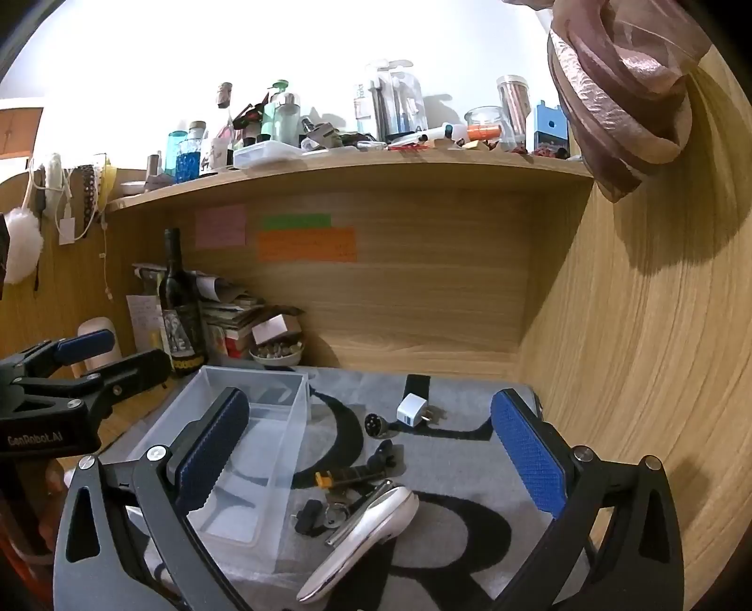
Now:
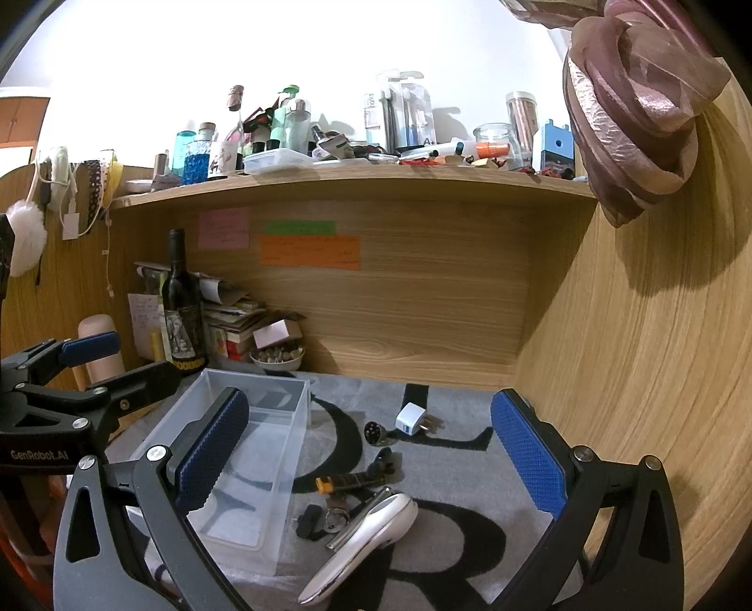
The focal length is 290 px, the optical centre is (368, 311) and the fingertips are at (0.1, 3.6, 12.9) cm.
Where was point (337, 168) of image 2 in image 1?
[326, 157]
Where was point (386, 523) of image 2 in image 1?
[386, 517]
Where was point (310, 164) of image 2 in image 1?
[299, 155]
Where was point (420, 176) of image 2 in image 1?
[410, 160]
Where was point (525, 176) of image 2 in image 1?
[518, 157]
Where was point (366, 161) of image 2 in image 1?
[355, 149]
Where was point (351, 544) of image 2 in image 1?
[351, 539]
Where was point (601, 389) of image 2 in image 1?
[605, 375]
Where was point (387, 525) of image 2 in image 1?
[387, 519]
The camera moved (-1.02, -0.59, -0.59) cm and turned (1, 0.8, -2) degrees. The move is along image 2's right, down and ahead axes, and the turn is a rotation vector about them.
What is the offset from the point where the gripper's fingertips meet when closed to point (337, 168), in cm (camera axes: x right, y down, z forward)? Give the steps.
Same point in image 1: (326, 157)
Lens distortion: too large to triangulate
Depth ≈ 28.3 cm
Right of the camera ≈ -3.3 cm
Down from the camera ≈ -15.4 cm
From the fingertips = (right, down, depth) − fingertips = (-3.3, -15.4, 28.3) − (0.1, 3.6, 12.9) = (-3.4, -19.0, 15.4) cm
Between the fingers? no
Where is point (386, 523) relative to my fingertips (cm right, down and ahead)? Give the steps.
Same point in image 1: (386, 517)
Lens distortion: too large to triangulate
Depth ≈ 20.7 cm
Right of the camera ≈ 1.6 cm
Down from the camera ≈ 18.9 cm
From the fingertips = (right, down, depth) − fingertips = (1.6, 18.9, 20.7) − (0.1, 3.6, 12.9) = (1.5, 15.3, 7.8) cm
Between the fingers? no
